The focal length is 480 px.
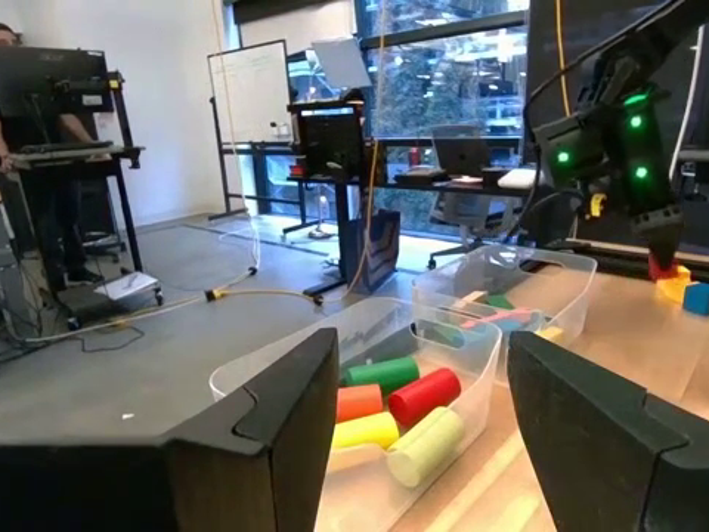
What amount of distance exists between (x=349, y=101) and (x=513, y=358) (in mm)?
2360

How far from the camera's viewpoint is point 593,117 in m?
0.531

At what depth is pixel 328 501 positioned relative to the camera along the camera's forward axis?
1.054 ft

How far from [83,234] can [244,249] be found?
1292 mm

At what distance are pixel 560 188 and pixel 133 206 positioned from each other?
4604 mm

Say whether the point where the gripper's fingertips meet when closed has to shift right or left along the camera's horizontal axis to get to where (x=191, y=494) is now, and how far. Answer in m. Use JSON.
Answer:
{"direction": "left", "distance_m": 0.028}

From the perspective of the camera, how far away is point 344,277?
3188 mm

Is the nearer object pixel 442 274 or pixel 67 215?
pixel 442 274

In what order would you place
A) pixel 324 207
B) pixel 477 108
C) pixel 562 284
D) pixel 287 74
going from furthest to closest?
pixel 324 207, pixel 287 74, pixel 477 108, pixel 562 284

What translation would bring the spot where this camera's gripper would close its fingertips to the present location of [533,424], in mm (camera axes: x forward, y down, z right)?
(-19, 10, 21)

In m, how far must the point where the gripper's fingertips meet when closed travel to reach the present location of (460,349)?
0.307

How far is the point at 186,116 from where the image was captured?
468.4 centimetres

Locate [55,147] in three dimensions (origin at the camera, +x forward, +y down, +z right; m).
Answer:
(2.505, -0.614, -1.545)

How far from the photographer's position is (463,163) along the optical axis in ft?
7.926

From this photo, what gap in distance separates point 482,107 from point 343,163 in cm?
138.1

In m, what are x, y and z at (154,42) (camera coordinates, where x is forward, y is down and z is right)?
(4.330, -2.005, -1.792)

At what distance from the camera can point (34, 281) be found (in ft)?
9.821

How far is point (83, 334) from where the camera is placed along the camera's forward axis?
8.824ft

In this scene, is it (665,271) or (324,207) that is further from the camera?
(324,207)

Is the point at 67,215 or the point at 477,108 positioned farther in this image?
the point at 477,108

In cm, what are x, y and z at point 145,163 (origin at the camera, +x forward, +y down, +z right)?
(451.4, -95.7, -194.8)

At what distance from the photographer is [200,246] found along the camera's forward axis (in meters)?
4.364

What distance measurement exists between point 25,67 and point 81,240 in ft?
3.654

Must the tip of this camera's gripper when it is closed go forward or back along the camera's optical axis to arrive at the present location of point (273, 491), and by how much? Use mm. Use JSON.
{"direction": "back", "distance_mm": 46}

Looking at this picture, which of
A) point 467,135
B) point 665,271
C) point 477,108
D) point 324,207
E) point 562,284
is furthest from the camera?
point 324,207

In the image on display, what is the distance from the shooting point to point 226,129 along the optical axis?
4.744m

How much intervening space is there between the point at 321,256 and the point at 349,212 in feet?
2.551
